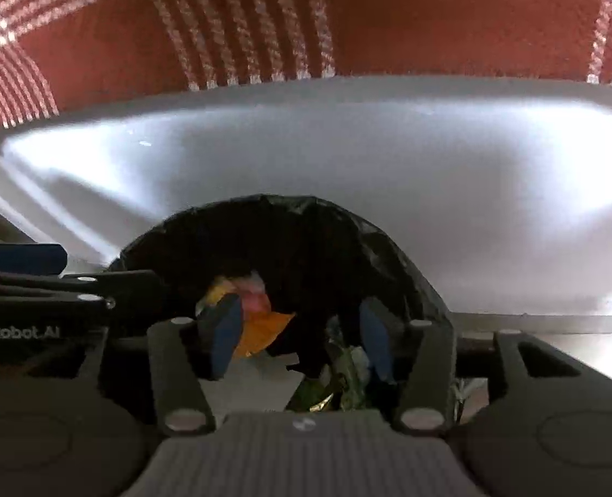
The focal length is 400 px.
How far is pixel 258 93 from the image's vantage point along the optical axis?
269 mm

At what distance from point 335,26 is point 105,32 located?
12.7 centimetres

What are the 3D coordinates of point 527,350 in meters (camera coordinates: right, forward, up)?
(0.050, 0.080, -0.024)

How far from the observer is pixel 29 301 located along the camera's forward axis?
10.9 cm

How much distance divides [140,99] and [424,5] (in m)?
0.250

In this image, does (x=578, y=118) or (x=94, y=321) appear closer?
(x=94, y=321)

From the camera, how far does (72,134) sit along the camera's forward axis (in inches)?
14.36

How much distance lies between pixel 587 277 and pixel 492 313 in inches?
6.09

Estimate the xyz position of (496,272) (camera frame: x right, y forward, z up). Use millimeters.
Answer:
(212, 417, -30)

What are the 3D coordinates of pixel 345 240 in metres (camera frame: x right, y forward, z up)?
(0.031, 0.319, 0.006)

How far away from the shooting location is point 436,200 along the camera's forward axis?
1.082ft

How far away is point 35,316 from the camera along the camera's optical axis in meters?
0.108

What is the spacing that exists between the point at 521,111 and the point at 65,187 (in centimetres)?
54.4

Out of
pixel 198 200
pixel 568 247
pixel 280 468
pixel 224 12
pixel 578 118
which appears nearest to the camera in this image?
pixel 280 468

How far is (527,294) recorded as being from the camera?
0.449 m

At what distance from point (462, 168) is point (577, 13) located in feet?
0.589

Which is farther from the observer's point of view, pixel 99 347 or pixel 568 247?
pixel 568 247

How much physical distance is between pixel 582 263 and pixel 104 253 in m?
0.765

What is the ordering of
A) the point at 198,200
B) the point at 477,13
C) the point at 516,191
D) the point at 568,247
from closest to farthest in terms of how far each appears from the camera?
the point at 477,13, the point at 516,191, the point at 568,247, the point at 198,200

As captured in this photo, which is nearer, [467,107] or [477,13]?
[477,13]

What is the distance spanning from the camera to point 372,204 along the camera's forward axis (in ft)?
1.179

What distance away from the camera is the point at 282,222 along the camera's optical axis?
32.8 centimetres

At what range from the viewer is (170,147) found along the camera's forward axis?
0.351 meters
